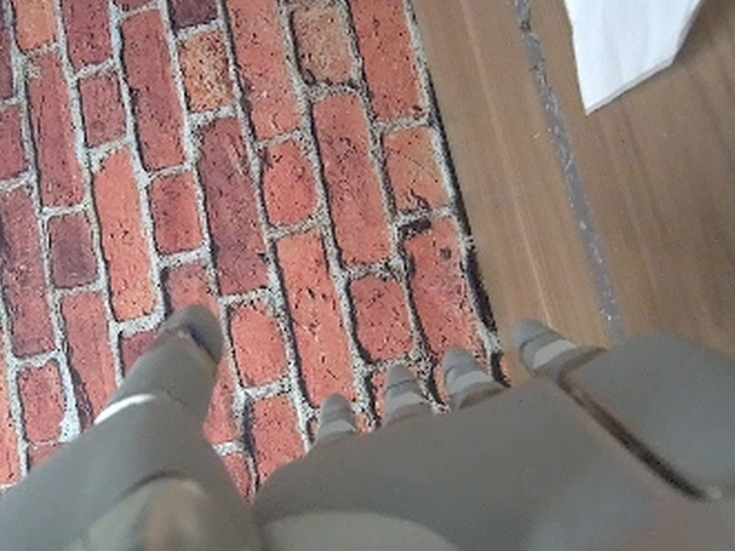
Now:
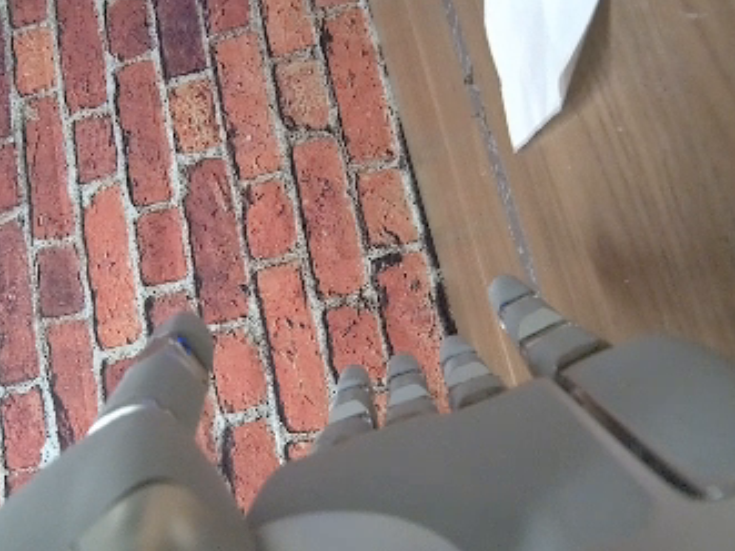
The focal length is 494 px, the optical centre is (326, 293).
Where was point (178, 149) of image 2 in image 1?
[190, 108]
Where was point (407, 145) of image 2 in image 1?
[437, 100]
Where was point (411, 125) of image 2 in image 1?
[444, 78]
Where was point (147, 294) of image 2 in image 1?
[163, 264]
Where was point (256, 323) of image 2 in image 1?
[276, 294]
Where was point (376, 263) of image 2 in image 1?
[403, 230]
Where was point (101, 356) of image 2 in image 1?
[117, 328]
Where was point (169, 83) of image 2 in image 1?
[178, 35]
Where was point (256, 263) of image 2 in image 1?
[275, 230]
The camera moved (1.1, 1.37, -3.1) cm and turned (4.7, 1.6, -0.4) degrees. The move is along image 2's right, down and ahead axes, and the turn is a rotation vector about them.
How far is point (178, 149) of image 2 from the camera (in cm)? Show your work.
In image 1: (190, 108)
Lens distortion: small, but non-square pixels can throw off triangulation
Depth ≈ 61.6 cm
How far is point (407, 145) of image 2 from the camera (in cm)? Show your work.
In image 1: (437, 100)
Lens distortion: small, but non-square pixels can throw off triangulation
Depth ≈ 58.2 cm
